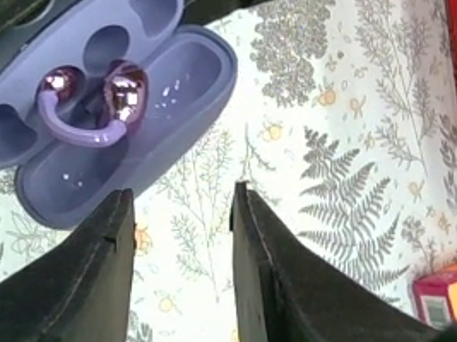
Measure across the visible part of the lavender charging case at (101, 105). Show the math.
Real span ≈ 4.7 cm
Opposite edges: (34, 13), (155, 179)
Apparent span = √((155 − 34)² + (179 − 13)²) = 205 px
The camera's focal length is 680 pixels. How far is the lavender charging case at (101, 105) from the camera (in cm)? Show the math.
Depth = focal length × real span / apparent span = 680 × 4.7 / 205 = 15.6 cm
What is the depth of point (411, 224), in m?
0.549
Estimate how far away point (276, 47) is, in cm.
51.8
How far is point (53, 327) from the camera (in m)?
0.074
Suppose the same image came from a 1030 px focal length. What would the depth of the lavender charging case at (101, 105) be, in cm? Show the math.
Depth = focal length × real span / apparent span = 1030 × 4.7 / 205 = 23.6 cm
